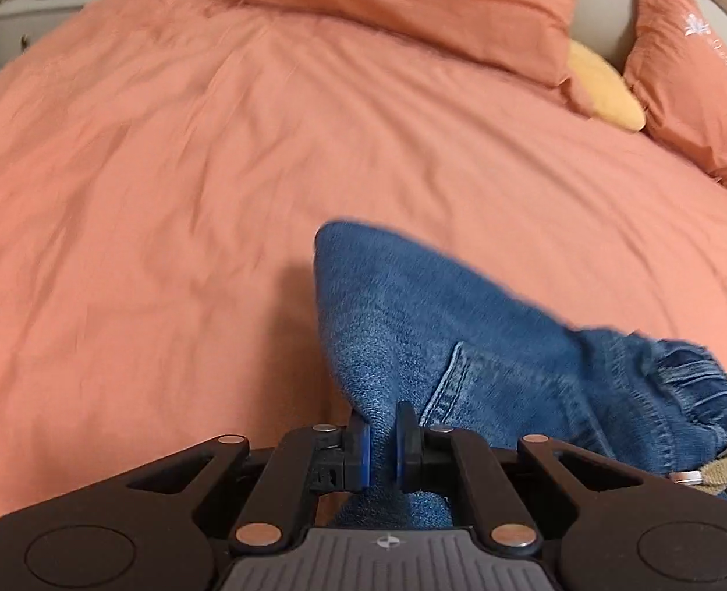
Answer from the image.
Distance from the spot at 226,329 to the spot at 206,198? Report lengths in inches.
5.0 in
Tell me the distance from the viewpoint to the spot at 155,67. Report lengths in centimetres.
44.2 cm
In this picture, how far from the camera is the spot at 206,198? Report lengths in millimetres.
344 mm
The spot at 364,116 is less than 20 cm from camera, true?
no
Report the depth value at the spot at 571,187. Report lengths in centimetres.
49.8 cm
